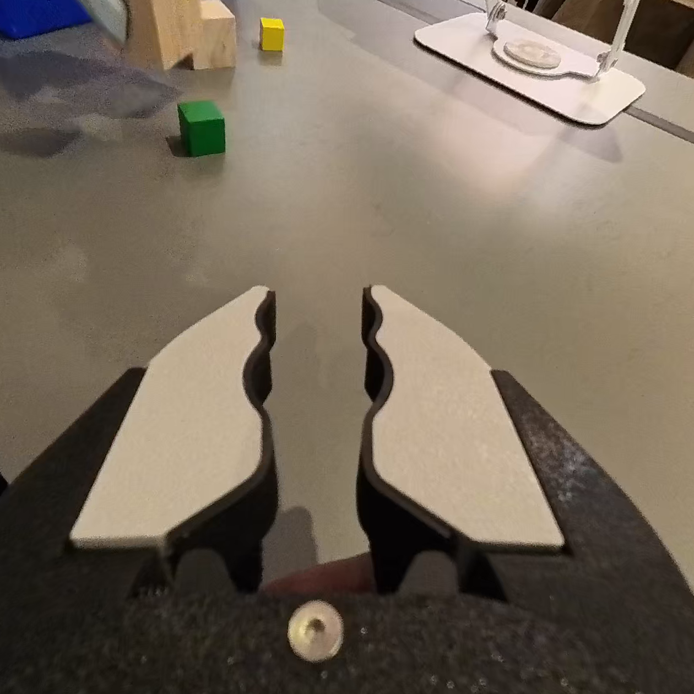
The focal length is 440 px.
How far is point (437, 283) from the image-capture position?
0.878 feet

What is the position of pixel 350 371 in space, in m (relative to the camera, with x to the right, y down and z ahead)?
(0.000, 0.011, 0.222)

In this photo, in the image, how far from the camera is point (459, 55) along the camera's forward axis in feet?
1.515

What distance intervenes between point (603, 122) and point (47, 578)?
524mm

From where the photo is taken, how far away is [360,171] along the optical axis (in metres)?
0.318

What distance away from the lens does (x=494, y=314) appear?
262mm

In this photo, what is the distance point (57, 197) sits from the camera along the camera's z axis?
0.251m

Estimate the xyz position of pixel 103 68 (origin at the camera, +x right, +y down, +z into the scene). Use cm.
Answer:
(-20.0, -23.0, 33.9)

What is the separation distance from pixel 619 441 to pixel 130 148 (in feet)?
1.112

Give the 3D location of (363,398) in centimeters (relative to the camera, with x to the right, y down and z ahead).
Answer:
(0.7, 2.3, 21.4)

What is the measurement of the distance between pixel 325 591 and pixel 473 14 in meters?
0.656

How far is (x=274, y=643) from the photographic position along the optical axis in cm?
5.0

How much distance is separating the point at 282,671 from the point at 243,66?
0.447m

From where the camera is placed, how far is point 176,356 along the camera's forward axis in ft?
0.308

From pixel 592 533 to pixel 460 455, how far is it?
0.067 ft

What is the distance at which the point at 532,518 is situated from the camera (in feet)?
0.225

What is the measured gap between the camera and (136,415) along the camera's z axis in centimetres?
8.0
